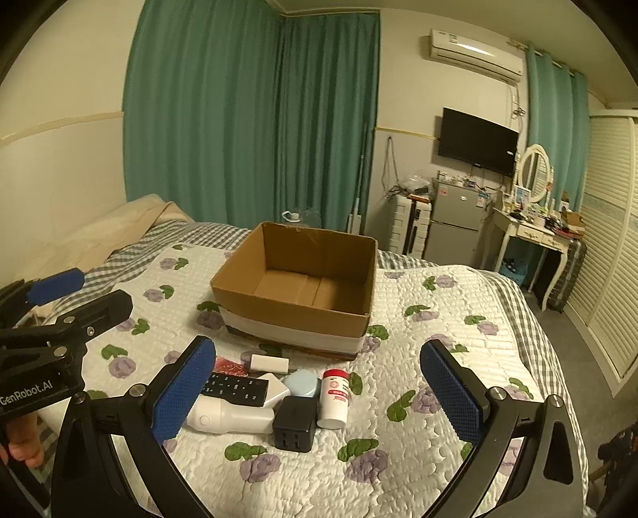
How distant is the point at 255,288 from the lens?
45.8 centimetres

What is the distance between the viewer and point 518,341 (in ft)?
0.992

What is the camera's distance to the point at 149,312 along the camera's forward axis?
366 mm

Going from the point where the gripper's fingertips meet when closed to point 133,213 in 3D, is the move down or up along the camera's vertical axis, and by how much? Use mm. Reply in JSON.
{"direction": "up", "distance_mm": 217}

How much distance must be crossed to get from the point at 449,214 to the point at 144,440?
1.893 meters

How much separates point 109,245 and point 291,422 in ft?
2.136

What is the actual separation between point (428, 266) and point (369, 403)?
39.8 cm

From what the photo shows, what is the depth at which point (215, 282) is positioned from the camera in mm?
318

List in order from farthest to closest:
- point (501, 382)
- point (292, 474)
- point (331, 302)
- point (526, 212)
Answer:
point (526, 212)
point (331, 302)
point (501, 382)
point (292, 474)

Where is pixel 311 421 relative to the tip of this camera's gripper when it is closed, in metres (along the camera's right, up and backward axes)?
(-0.009, -0.128, -0.097)

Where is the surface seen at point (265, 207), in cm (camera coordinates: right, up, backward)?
(-50.7, 57.3, -224.8)

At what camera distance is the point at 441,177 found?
5.422ft

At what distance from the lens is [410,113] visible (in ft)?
5.535

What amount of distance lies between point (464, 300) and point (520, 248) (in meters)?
2.001

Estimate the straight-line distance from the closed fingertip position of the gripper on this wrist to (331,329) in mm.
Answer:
180

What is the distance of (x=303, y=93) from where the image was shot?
1.869 m

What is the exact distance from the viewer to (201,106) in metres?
1.118

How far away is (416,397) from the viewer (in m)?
0.241

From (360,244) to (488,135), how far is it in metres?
1.993

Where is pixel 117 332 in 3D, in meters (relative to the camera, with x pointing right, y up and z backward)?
(-0.336, -0.109, -0.297)

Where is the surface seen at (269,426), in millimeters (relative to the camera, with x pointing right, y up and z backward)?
(-54, -174, -226)

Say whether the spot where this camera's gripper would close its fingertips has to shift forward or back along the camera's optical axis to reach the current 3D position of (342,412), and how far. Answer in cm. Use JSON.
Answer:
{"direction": "forward", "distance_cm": 12.2}

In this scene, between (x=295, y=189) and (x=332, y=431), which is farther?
(x=295, y=189)

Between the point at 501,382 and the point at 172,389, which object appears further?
the point at 501,382

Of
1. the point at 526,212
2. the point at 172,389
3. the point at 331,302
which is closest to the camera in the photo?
the point at 172,389

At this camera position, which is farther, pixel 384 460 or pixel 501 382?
pixel 501 382

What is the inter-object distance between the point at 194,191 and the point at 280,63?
5.078ft
